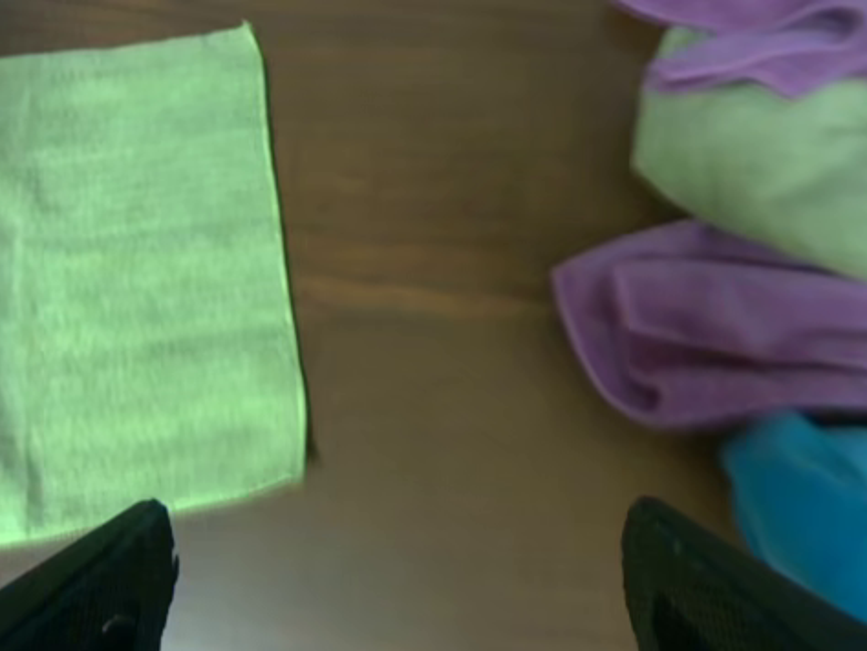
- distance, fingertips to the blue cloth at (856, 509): 24.7 centimetres.
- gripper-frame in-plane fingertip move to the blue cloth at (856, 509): 19.2 centimetres to the right, 9.9 centimetres down.
